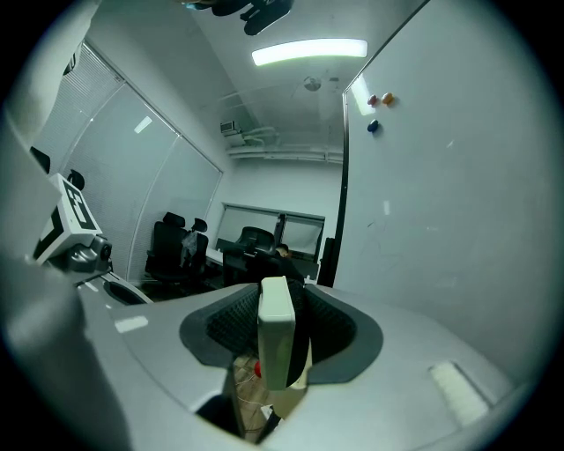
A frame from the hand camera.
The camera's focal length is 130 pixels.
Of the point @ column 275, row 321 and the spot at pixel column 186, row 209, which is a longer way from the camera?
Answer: spot at pixel column 186, row 209
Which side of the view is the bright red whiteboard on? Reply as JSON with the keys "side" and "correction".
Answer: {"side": "right", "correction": "The whiteboard is white, not bright red."}
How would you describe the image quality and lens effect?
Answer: The picture has a strong fisheye distortion with dark corners and a cool, greenish tint.
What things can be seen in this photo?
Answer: The view shows dark gripper fingers around a pale block, a whiteboard with small magnets, black office chairs, glass panels and a ceiling light.
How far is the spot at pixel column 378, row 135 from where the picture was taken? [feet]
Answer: 0.7
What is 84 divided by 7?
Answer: It is 12.
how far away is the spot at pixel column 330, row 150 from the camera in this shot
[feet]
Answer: 6.7
